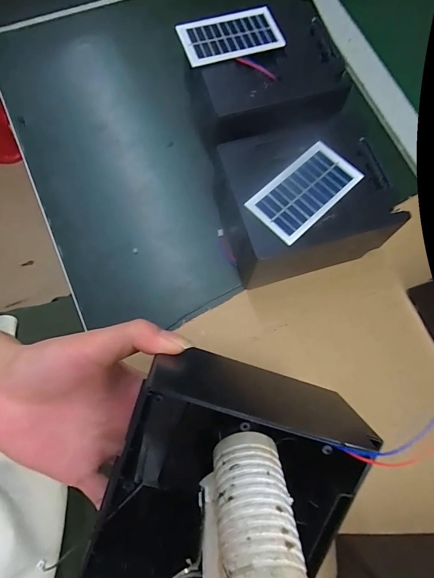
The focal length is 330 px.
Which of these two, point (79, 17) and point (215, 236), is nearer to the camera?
point (215, 236)

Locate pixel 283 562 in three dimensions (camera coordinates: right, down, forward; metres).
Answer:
(0.028, 0.116, 0.139)

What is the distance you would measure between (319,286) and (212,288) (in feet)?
0.361

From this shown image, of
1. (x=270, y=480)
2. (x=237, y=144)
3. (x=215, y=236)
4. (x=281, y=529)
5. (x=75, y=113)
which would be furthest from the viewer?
(x=75, y=113)

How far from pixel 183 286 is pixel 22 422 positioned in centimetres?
17.6

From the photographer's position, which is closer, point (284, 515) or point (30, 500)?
point (284, 515)

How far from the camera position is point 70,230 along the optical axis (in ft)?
1.122

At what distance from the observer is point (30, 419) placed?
21.0cm

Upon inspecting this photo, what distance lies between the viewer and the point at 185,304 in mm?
326

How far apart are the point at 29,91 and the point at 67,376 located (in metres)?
0.352

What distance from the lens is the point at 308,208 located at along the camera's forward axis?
0.270 metres

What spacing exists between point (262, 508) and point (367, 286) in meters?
0.241

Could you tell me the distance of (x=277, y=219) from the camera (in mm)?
266

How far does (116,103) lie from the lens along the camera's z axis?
38.0 centimetres

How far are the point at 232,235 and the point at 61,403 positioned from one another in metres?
0.214

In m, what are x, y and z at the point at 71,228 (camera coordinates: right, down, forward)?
(-0.152, -0.064, 0.343)

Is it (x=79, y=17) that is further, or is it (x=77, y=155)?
(x=79, y=17)

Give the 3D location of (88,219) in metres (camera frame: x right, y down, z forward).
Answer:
(-0.135, -0.073, 0.345)

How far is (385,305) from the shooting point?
0.325m

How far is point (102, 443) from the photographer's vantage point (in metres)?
0.230

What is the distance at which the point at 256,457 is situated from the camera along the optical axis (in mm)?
180

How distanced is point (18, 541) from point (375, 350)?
0.428m

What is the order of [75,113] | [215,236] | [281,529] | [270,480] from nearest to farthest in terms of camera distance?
1. [281,529]
2. [270,480]
3. [215,236]
4. [75,113]
